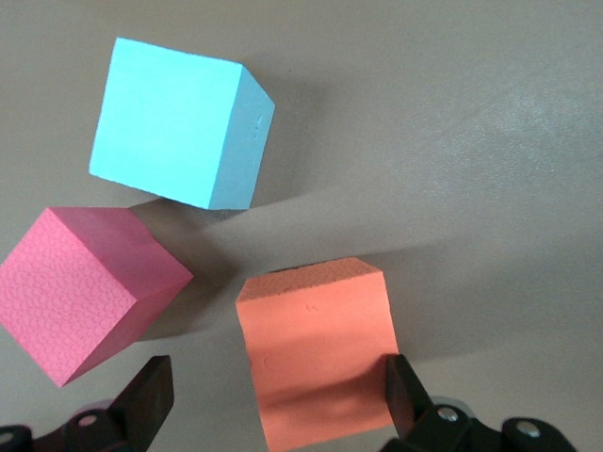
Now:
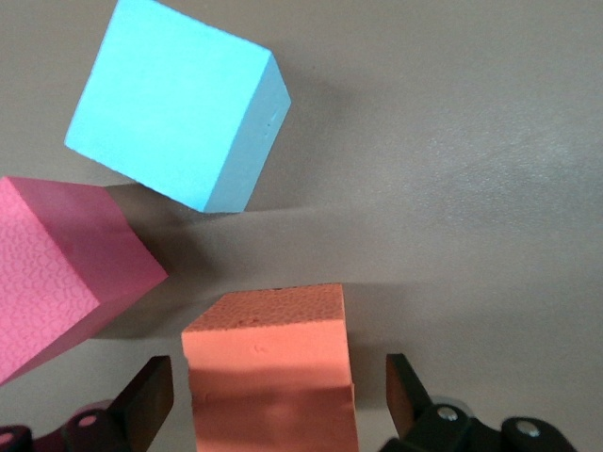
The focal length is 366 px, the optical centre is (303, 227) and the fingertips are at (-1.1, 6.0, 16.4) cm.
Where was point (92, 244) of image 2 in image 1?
[124, 254]
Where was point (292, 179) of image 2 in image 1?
[287, 172]
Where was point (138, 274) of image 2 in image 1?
[167, 275]
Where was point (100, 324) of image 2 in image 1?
[142, 324]
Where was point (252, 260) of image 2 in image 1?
[263, 250]
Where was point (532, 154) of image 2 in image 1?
[501, 111]
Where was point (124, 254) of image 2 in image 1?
[152, 260]
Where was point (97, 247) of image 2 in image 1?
[128, 256]
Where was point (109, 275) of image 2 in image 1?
[141, 277]
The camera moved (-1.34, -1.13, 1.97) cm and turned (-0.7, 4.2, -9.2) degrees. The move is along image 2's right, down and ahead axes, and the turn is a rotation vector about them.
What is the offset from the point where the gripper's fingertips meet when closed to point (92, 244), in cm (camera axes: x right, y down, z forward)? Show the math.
Same point in image 1: (124, 254)
Lens distortion: small
With the camera's turn undone = (124, 254) rotated by (0.7, -4.2, 9.2) degrees = (88, 218)
Disparity in y = 218 - 244 = -26 px
Pixels from centre = 218 - 227 = -9 px
Depth = (focal length · move down - pixels from centre · move ahead) / disparity = (366 · (-1.13) - (-9) · 1.97) / (-26) = (-413.58 - (-17.73)) / (-26) = -395.85 / (-26) = 15.2 cm
Right of the camera = (x - centre x) · depth / focal length = (92 - 303) · 15.2 / 366 = -8.8 cm
Down from the camera = (y - centre y) · depth / focal length = (244 - 227) · 15.2 / 366 = 0.7 cm
Offset = (right, down, depth) - fingertips = (-8.8, 0.7, 15.2) - (-1.1, 6.0, 16.4) = (-7.7, -5.3, -1.2) cm
Between the fingers? no
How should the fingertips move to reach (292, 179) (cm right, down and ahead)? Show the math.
Same point in image 1: (287, 172)
Lens distortion: small
With the camera's turn undone = (287, 172) rotated by (0.7, -4.2, 9.2) degrees = (269, 163)
Disparity in x = 269 - 292 = -23 px
Pixels from centre = 269 - 303 = -34 px
Depth = (focal length · move right - pixels from centre · move ahead) / disparity = (366 · (-1.34) - (-34) · 1.97) / (-23) = (-490.44 - (-66.98)) / (-23) = -423.46 / (-23) = 18.4 cm
Right of the camera = (x - centre x) · depth / focal length = (292 - 303) · 18.4 / 366 = -0.6 cm
Down from the camera = (y - centre y) · depth / focal length = (179 - 227) · 18.4 / 366 = -2.4 cm
Offset = (right, down, depth) - fingertips = (-0.6, -2.4, 18.4) - (-1.1, 6.0, 16.4) = (0.5, -8.4, 2.0) cm
Between the fingers? no
